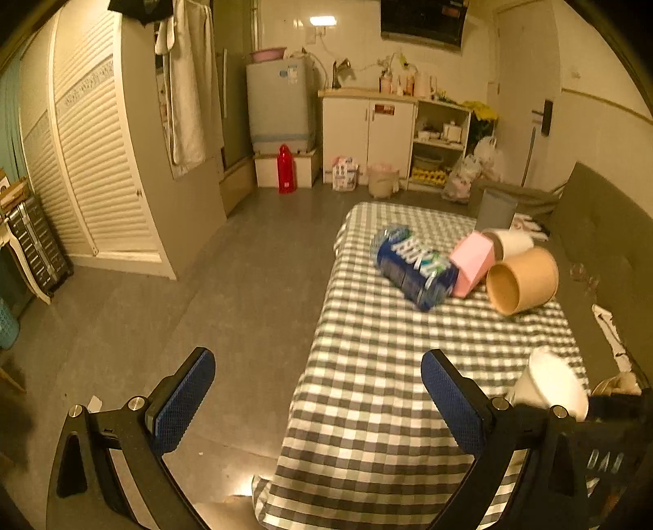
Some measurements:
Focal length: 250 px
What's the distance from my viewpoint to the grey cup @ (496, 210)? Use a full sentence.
From the lens, the grey cup @ (496, 210) is about 343 mm away.
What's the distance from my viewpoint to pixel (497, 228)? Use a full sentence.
From the lens, pixel (497, 228) is about 358 mm away.
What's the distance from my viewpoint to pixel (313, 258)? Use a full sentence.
From the lens, pixel (313, 258) is about 1214 mm away.
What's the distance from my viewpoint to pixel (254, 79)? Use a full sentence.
From the lens, pixel (254, 79) is about 1372 mm away.
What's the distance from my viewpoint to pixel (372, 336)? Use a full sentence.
From the lens, pixel (372, 336) is about 265 mm away.
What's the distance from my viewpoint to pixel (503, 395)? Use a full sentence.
From the lens, pixel (503, 395) is about 191 mm away.
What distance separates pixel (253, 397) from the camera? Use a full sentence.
The z-distance from the camera to pixel (253, 397) is 695 mm.
